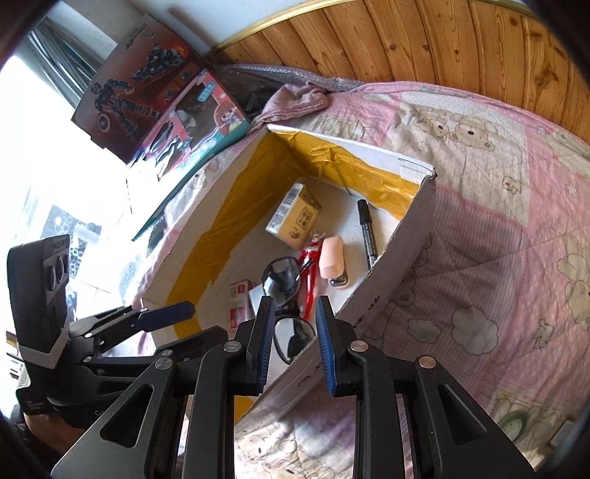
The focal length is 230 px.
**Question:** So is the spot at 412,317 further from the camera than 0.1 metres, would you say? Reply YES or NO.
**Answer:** YES.

